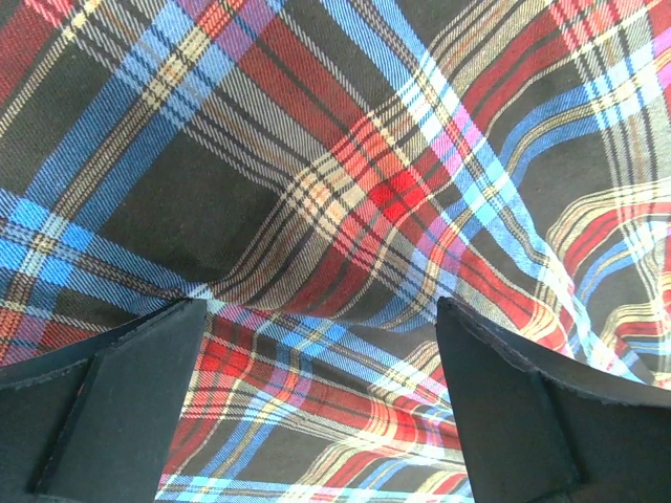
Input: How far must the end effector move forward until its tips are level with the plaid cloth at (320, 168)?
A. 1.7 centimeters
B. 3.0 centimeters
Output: B. 3.0 centimeters
